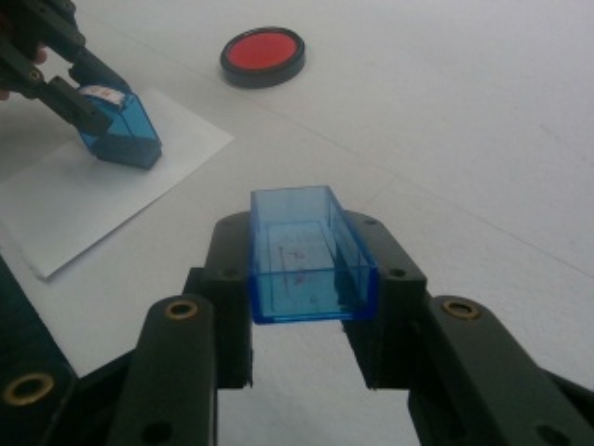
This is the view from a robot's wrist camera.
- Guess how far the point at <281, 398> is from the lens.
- Looks like 0.174 m.
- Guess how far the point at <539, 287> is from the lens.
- Looks like 0.197 m.
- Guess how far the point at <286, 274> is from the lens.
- Looks like 0.080 m.
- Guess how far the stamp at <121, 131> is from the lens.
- Looks like 0.247 m.
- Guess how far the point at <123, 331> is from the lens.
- Looks like 0.197 m.
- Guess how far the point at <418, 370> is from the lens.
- Looks like 0.077 m.
